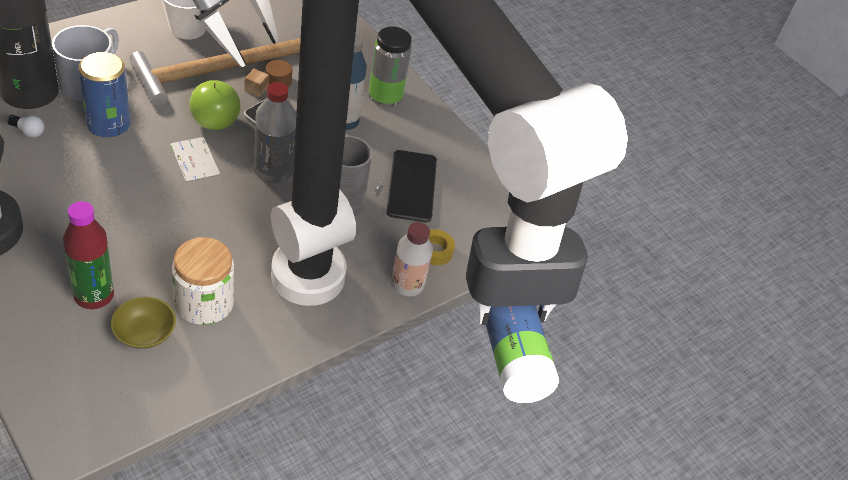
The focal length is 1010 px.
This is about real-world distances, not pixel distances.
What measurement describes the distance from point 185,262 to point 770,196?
1998 millimetres

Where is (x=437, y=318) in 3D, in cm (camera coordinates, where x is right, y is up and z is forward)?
(3.2, -18.5, 237.4)

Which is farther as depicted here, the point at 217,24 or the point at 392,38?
the point at 392,38

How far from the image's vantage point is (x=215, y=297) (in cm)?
132.3

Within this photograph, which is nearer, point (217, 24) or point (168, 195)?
point (217, 24)

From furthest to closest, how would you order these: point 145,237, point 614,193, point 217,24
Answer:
point 614,193
point 145,237
point 217,24

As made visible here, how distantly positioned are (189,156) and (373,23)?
1622mm

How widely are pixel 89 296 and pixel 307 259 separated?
291 millimetres

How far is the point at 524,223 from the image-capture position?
894mm

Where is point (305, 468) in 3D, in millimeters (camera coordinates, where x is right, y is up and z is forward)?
(-243, -469, 2069)

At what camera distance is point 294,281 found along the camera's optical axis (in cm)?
139.3

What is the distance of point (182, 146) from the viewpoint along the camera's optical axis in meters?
1.580

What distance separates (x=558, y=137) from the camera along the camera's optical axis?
0.811 metres

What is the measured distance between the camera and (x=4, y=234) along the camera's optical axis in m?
1.374

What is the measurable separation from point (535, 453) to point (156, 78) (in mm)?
1123

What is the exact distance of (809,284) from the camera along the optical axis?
262.8 centimetres

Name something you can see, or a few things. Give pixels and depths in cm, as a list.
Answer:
- jar (203, 280): 129.4 cm
- cylinder (279, 72): 168.5 cm

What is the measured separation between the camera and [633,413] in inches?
89.72
